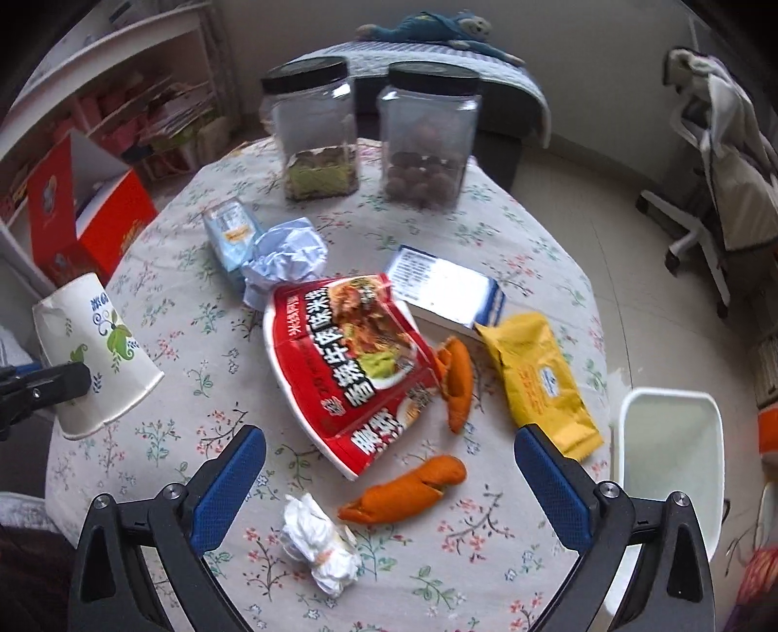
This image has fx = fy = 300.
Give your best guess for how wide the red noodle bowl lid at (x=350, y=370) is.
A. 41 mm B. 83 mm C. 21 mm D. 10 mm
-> B.
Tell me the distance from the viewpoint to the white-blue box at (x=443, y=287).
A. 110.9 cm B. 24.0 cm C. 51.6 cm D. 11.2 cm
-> B.
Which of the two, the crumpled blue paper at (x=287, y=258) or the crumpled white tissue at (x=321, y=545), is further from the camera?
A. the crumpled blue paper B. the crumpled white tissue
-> A.
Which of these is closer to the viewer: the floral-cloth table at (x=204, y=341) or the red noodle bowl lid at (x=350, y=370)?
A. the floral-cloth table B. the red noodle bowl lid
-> B.
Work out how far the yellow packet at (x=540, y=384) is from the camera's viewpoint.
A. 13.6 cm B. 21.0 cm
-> B.
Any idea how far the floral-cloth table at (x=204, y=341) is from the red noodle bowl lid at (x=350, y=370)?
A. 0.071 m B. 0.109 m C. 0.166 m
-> C.
